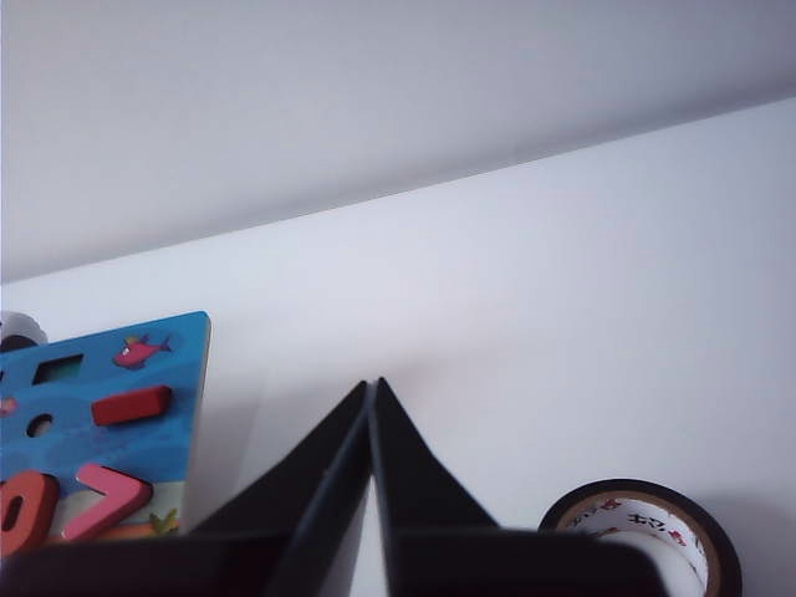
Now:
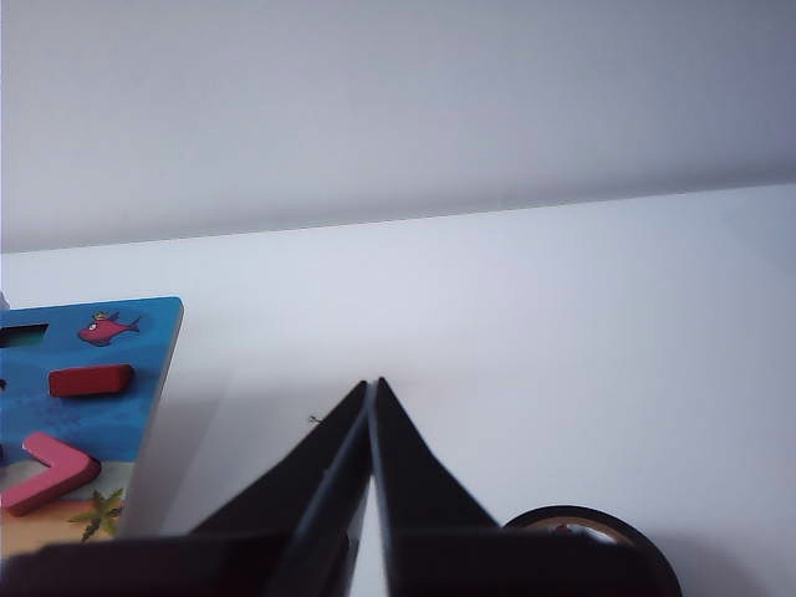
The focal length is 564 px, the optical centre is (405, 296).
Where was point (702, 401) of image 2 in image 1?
[740, 353]
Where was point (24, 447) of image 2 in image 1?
[77, 478]
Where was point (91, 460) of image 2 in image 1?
[143, 484]
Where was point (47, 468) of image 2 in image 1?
[103, 496]
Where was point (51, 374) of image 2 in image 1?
[93, 404]
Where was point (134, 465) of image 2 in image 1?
[184, 484]
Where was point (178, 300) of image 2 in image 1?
[204, 314]
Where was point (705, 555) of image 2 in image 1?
[758, 514]
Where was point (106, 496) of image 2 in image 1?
[162, 518]
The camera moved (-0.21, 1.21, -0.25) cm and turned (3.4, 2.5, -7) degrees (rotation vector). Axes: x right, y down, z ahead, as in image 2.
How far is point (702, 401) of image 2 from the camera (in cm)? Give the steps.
In image 1: (740, 353)
Lens distortion: small
Without the rotation = (740, 353) rotated by (-3.4, -2.5, 7) degrees = (699, 424)
Disparity in y = 424 - 401 = 23 px
Pixels from centre = 424 - 296 = 128 px
Depth = (focal length · move down - pixels from centre · move ahead) / disparity = (564 · 1.21 - 128 · (-0.25)) / 23 = (682.44 - (-32)) / 23 = 714.44 / 23 = 31.1 cm
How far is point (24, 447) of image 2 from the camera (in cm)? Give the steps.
In image 1: (77, 478)
Lens distortion: small
Without the rotation = (77, 478) rotated by (-3.4, -2.5, 7) degrees = (13, 476)
Disparity in y = 476 - 447 = 29 px
Pixels from centre = 476 - 296 = 180 px
Depth = (focal length · move down - pixels from centre · move ahead) / disparity = (564 · 1.21 - 180 · (-0.25)) / 29 = (682.44 - (-45)) / 29 = 727.44 / 29 = 25.1 cm
